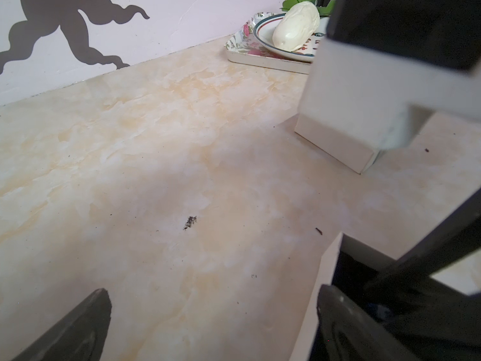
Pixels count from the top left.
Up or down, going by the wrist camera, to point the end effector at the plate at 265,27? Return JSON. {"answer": "up"}
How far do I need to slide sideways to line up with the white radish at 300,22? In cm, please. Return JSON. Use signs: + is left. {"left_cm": -12.9}
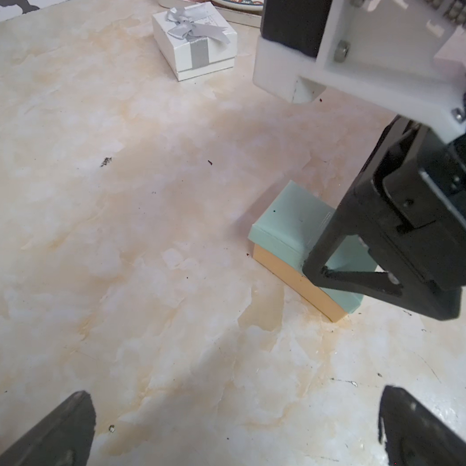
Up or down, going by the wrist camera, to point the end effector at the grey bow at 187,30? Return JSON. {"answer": "up"}
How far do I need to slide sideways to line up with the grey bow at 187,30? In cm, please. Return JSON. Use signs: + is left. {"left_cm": 5.1}
